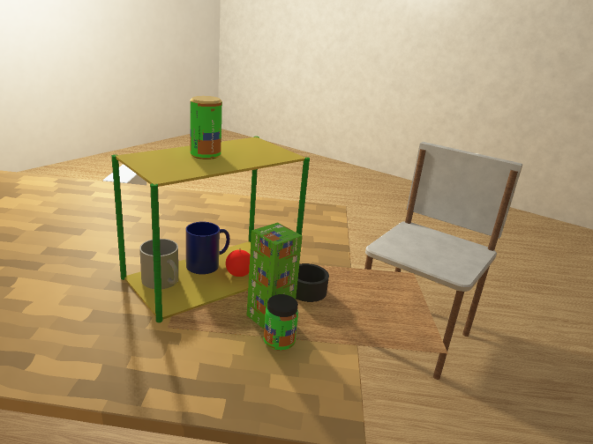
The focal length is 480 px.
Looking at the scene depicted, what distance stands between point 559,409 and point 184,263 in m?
1.64

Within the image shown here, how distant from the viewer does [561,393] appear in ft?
6.68

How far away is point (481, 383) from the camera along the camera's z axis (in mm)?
2036

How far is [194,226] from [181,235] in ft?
0.59

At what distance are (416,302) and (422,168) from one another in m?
1.19

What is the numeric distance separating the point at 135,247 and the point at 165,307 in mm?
295

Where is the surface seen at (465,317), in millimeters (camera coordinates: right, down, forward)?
(841, 479, 2464)

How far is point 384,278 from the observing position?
121.6 cm

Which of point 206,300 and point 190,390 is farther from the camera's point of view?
point 206,300

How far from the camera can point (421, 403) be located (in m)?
1.89

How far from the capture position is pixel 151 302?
1.02 metres

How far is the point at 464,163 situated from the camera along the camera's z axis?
6.868 ft

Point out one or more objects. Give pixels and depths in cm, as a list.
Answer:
- box [272,267]: 91.1 cm
- can [206,127]: 96.9 cm
- jar [281,321]: 89.3 cm
- mug [166,263]: 104.5 cm

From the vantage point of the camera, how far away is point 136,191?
158.7 centimetres

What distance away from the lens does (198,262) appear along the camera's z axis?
112.7 centimetres

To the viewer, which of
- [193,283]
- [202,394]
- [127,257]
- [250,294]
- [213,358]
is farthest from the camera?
[127,257]

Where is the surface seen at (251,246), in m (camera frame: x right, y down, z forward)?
(-0.089, 0.048, 0.944)
